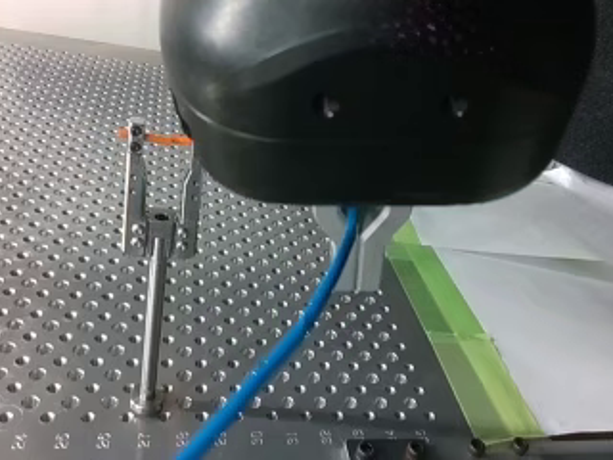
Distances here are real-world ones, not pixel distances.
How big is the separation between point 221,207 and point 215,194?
0.075ft

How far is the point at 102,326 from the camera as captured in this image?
1.204ft

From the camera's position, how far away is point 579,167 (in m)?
0.816

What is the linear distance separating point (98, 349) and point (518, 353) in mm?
294

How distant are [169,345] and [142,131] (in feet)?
0.566

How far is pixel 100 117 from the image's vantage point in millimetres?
623

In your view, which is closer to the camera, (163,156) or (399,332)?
(399,332)

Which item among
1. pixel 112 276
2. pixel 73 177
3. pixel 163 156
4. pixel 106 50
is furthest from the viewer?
pixel 106 50

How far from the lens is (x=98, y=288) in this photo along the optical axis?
0.400 m

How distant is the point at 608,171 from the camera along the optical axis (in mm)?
793

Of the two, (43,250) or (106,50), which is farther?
(106,50)

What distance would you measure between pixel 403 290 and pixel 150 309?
0.239 meters

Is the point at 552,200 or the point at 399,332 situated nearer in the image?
the point at 399,332

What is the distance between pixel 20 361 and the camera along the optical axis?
0.335 meters

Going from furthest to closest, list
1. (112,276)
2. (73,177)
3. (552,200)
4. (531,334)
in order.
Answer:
(552,200), (73,177), (531,334), (112,276)

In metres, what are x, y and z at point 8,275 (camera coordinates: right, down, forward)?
(-0.198, 0.030, 0.390)

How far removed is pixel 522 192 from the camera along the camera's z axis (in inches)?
28.55

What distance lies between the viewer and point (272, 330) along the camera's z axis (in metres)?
0.398

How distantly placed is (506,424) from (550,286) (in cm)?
20.0

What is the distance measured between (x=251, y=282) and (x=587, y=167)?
58.3 cm

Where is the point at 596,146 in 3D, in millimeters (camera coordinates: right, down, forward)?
(393, -113, 791)

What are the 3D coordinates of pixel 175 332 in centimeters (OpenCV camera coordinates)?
(-8.5, 6.6, 37.5)

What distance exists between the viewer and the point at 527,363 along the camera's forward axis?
0.424 meters
